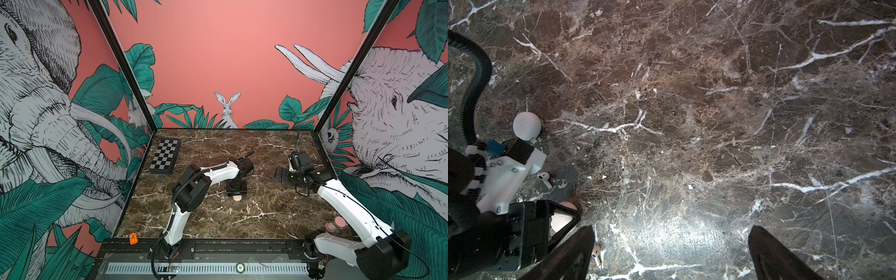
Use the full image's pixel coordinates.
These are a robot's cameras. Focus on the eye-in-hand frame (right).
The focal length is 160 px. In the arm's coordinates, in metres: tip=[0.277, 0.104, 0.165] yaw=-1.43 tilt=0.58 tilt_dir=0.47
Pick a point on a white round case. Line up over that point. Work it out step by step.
White round case: at (526, 126)
Spot straight below the gripper: (689, 187)
Error right in the image ≈ -0.289 m
Error up in the image ≈ 0.097 m
Image right, in the arm's axes = (cos(yaw), sin(yaw)) = (cos(-1.43), sin(-1.43)) = (0.140, -0.990)
Image up, in the arm's axes = (-sin(yaw), cos(yaw)) = (0.990, 0.140)
Move = error right · image right + error up · image up = -0.289 · (0.140, -0.990) + 0.097 · (0.990, 0.140) = (0.056, 0.300) m
Target = tip + move = (0.277, 0.104) + (0.056, 0.300) = (0.333, 0.404) m
Length of the move = √(0.056² + 0.300²) = 0.305 m
Lined up before the move (within 0.02 m)? 0.305 ≥ 0.02, so no
